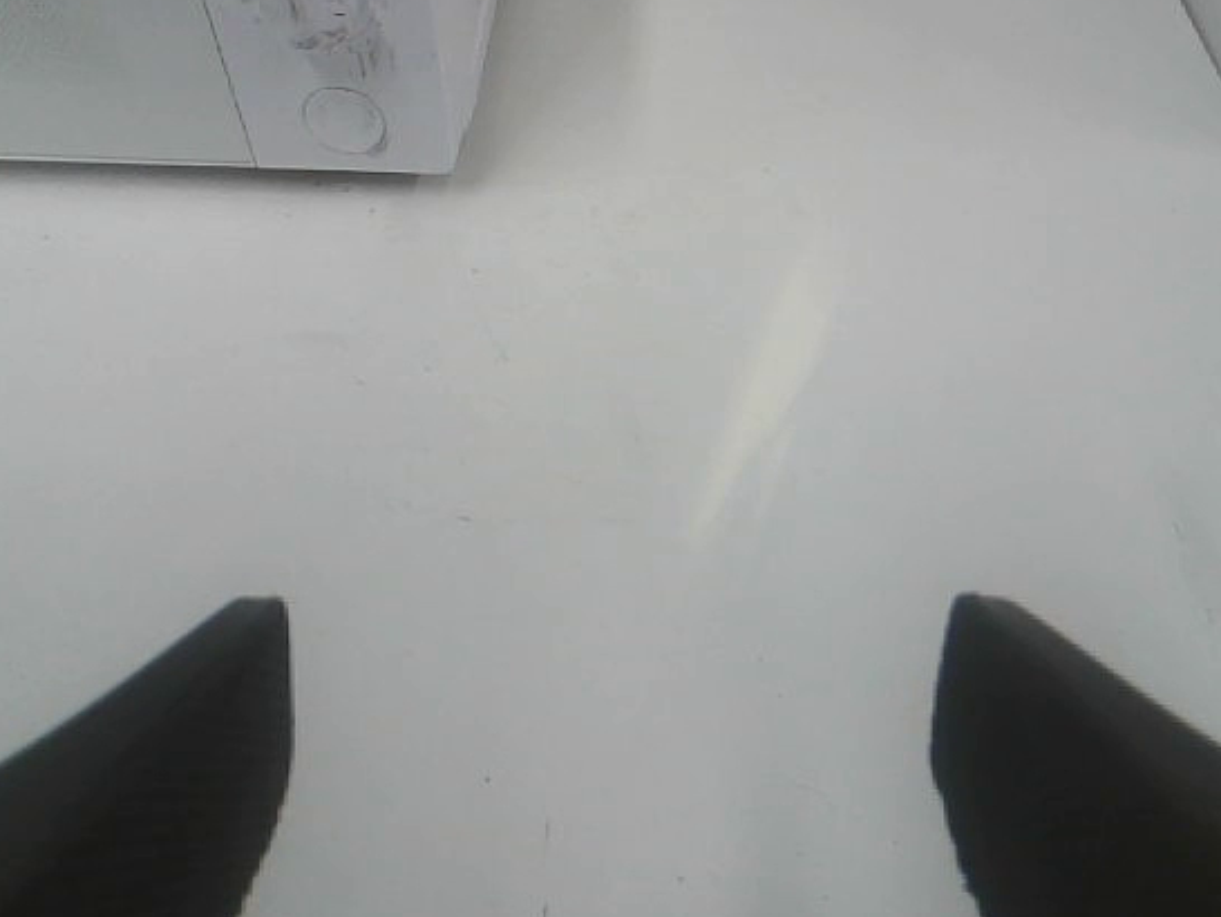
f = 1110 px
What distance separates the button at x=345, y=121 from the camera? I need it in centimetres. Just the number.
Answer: 49.5
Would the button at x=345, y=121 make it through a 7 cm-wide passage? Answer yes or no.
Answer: yes
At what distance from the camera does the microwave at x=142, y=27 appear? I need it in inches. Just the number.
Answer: 18.3
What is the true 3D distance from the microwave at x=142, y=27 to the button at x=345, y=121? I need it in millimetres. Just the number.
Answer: 87
